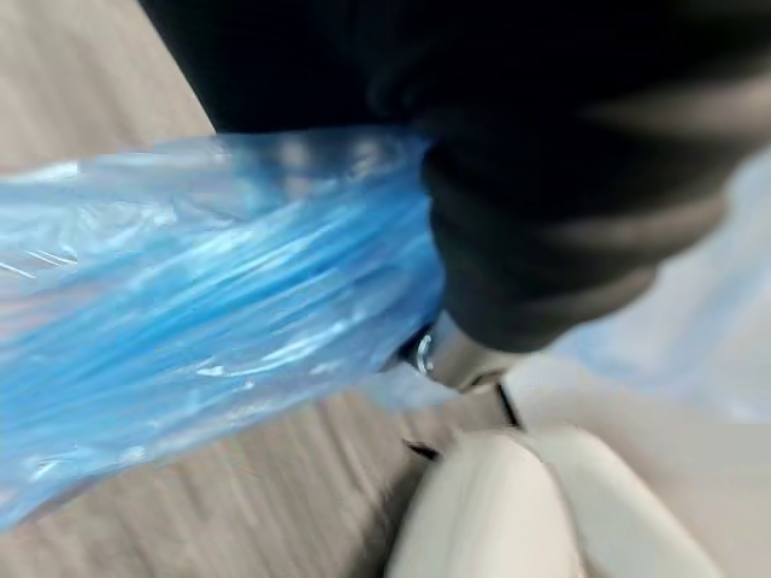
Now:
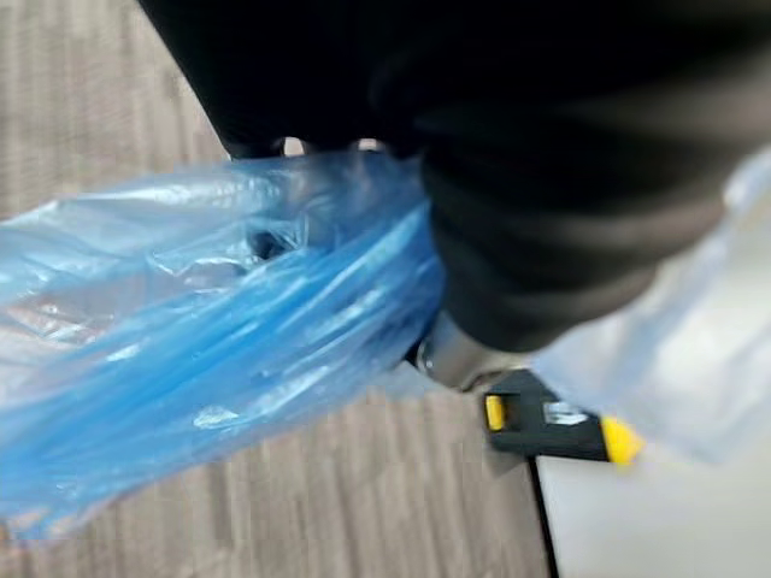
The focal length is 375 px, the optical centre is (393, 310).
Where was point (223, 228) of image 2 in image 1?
moved
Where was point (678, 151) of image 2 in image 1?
on the gripper
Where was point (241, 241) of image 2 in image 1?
moved
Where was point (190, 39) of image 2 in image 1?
on the gripper
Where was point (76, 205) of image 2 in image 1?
moved
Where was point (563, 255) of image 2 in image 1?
on the gripper
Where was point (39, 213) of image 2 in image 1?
moved
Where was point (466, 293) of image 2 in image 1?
on the gripper
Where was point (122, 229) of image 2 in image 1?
moved
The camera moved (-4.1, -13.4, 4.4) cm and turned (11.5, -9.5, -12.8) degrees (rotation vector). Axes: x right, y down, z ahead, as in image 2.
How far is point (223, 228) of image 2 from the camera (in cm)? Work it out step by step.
Same point in image 1: it moved, so can't triangulate
Estimated depth ≈ 10.6 cm
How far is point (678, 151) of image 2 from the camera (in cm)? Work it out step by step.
Same point in image 1: it moves with the camera, so can't triangulate
Estimated depth ≈ 4.7 cm
